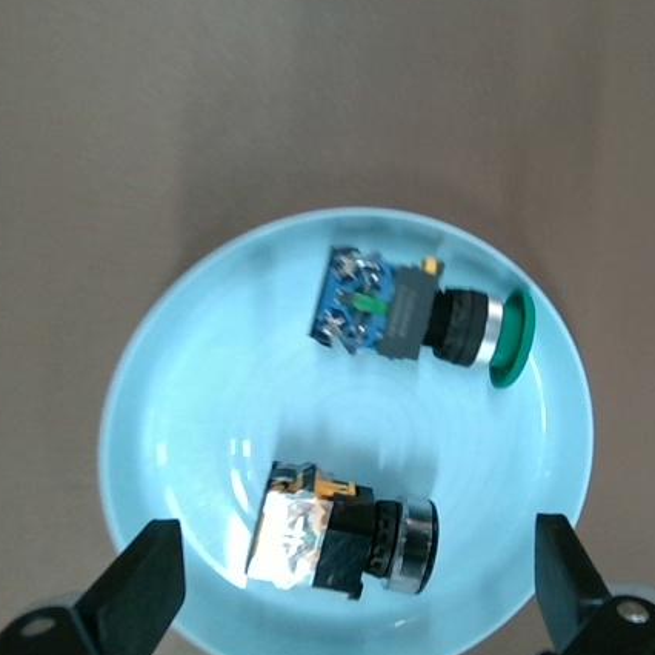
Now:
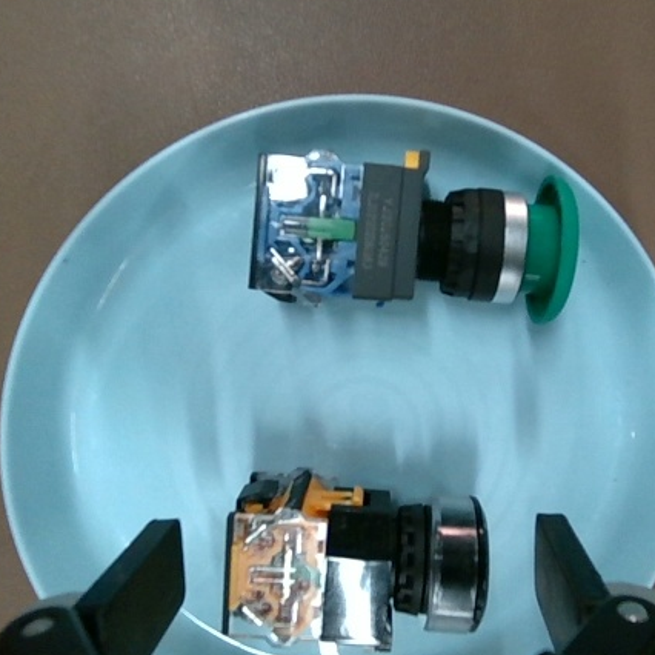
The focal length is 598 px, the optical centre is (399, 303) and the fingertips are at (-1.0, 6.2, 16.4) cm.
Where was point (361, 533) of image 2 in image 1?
[353, 515]
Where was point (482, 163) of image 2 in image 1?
[475, 268]
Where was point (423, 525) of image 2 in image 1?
[395, 515]
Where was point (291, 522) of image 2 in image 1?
[307, 500]
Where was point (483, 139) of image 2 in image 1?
[480, 255]
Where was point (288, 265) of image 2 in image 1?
[337, 325]
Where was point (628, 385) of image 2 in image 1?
[549, 437]
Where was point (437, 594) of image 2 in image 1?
[399, 564]
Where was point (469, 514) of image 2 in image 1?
[428, 512]
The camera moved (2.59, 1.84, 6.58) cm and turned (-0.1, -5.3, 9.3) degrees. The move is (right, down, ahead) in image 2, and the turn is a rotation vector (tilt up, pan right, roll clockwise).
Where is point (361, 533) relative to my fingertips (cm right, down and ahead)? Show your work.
Match in image 1: (353, 515)
Lens distortion: small
With the camera's turn undone = (353, 515) rotated by (0.1, 5.3, -9.3) degrees = (443, 514)
Shift in x = 443 − 361 = 82 px
Pixels from centre = 443 − 399 = 44 px
Depth = (focal length × move right − pixels from centre × move ahead) ÷ shift = (598 × 2.59 − 44 × 6.58) ÷ 82 = (1548.82 − 289.52) ÷ 82 = 1259.3 ÷ 82 = 15.4 cm
Right of the camera = (x − centre x) × depth ÷ focal length = (361 − 399) × 15.4 ÷ 598 = -1.0 cm
Down from the camera = (y − centre y) × depth ÷ focal length = (533 − 303) × 15.4 ÷ 598 = 5.9 cm
From the fingertips = (right, down, depth) − fingertips = (-1.0, 5.9, 15.4) − (-1.0, 6.2, 16.4) = (0.0, -0.3, -1.0) cm
Between the fingers? yes
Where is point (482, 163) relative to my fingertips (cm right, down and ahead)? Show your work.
Match in image 1: (475, 268)
Lens distortion: small
With the camera's turn undone = (475, 268) rotated by (0.1, 5.3, -9.3) degrees = (525, 250)
Shift in y = 250 − 163 = 87 px
Pixels from centre = 250 − 303 = -53 px
Depth = (focal length × move down − pixels from centre × move ahead) ÷ shift = (598 × 1.84 − (-53) × 6.58) ÷ 87 = (1100.32 − (-348.74)) ÷ 87 = 1449.06 ÷ 87 = 16.7 cm
Right of the camera = (x − centre x) × depth ÷ focal length = (482 − 399) × 16.7 ÷ 598 = 2.3 cm
Down from the camera = (y − centre y) × depth ÷ focal length = (163 − 303) × 16.7 ÷ 598 = -3.9 cm
From the fingertips = (right, down, depth) − fingertips = (2.3, -3.9, 16.7) − (-1.0, 6.2, 16.4) = (3.3, -10.1, 0.3) cm
Between the fingers? no
